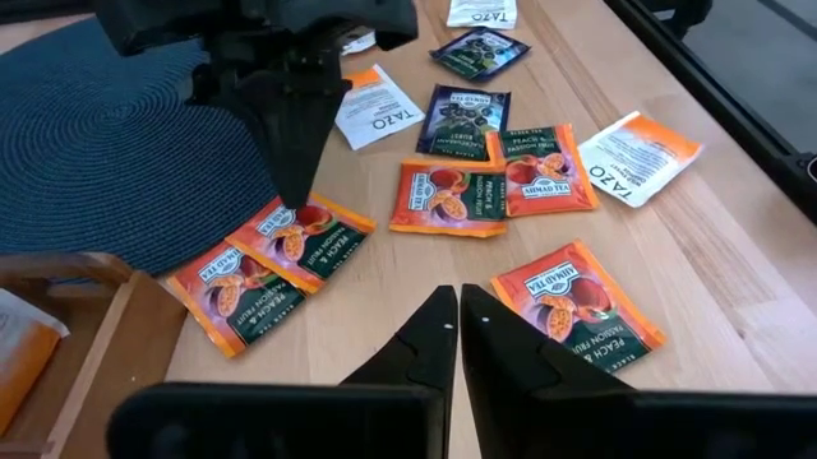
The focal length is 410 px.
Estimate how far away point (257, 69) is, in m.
0.23
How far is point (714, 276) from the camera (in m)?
0.24
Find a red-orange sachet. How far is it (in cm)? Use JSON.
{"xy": [576, 300], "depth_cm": 23.5}
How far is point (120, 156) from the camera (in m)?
0.33
